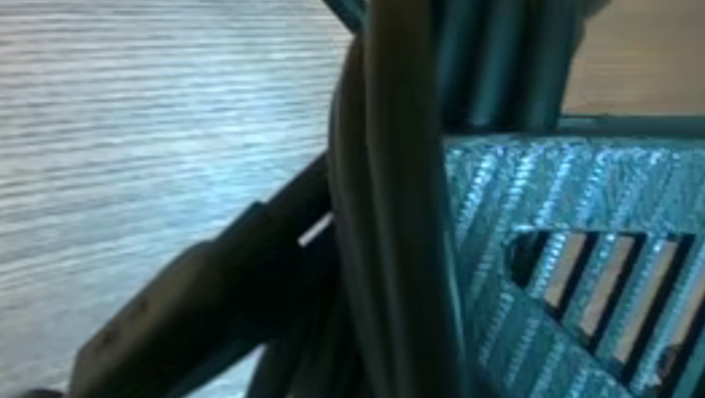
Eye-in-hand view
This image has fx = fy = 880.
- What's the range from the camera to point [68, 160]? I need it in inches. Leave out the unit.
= 10.7
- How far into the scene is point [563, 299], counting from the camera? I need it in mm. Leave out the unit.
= 91
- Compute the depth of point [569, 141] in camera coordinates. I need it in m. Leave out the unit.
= 0.088
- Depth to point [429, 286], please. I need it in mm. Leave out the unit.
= 79
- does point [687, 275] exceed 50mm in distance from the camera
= yes
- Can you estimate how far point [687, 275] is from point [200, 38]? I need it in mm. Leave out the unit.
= 236
